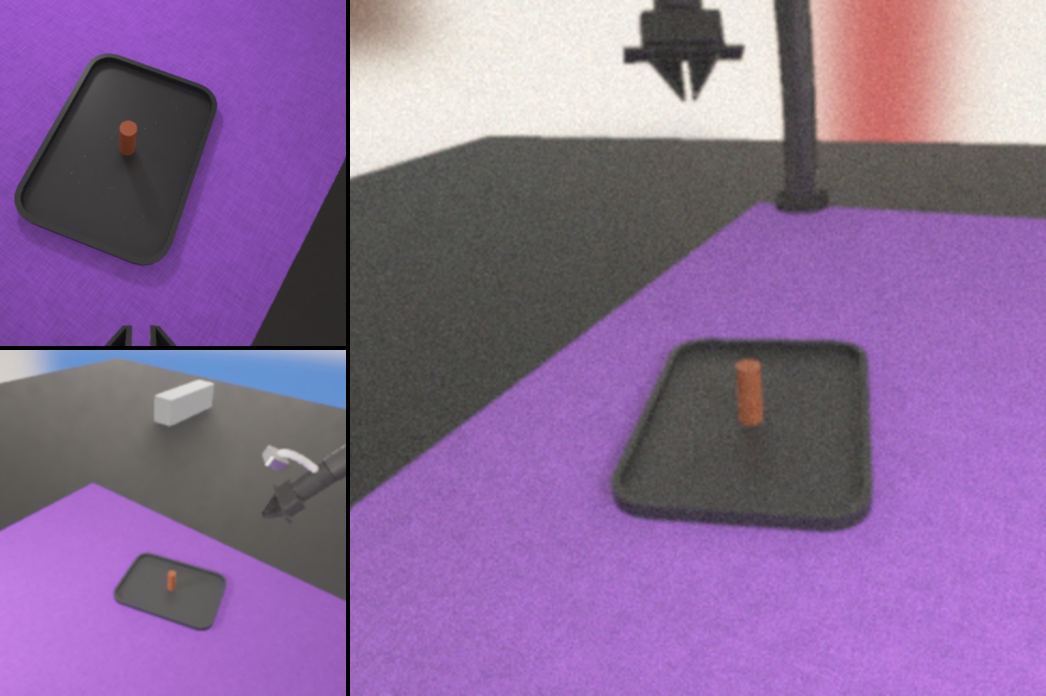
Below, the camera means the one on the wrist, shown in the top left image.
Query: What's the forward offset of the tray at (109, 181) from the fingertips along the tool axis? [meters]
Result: 0.276 m
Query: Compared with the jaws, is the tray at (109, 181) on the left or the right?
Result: left
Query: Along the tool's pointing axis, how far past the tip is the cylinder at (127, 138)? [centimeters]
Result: 26.6 cm
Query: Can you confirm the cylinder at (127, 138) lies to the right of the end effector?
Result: no
